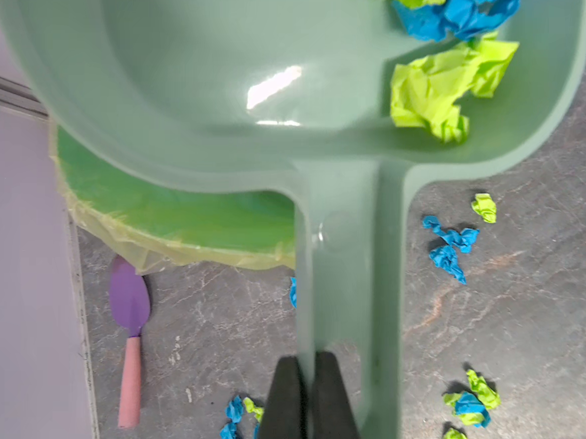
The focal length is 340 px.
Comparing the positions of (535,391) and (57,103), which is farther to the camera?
(535,391)

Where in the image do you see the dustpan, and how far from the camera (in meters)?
(201, 20), 0.089 meters

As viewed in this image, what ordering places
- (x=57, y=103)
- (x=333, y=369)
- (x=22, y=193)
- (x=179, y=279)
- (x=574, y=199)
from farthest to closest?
(x=22, y=193) → (x=179, y=279) → (x=574, y=199) → (x=333, y=369) → (x=57, y=103)

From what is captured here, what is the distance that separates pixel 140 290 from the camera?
1.639 feet

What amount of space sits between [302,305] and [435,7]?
9.8 cm

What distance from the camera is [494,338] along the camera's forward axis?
0.354 metres

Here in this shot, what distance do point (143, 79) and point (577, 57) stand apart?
0.119 meters

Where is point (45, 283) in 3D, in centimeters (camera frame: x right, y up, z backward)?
(-39.8, -9.4, -56.3)

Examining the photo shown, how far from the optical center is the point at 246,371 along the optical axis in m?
0.448

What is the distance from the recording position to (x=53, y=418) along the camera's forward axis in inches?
20.97

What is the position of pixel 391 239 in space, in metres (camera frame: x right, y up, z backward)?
(0.025, -0.004, -0.087)

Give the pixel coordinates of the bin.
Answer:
[176,206]

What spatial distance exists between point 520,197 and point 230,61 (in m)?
0.359

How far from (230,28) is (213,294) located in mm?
412

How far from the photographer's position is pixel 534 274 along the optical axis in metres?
0.343

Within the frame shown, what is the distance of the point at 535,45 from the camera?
99mm

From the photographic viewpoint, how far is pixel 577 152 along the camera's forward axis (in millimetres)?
331

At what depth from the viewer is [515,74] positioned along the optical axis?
0.341 ft

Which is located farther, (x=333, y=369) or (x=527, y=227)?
(x=527, y=227)
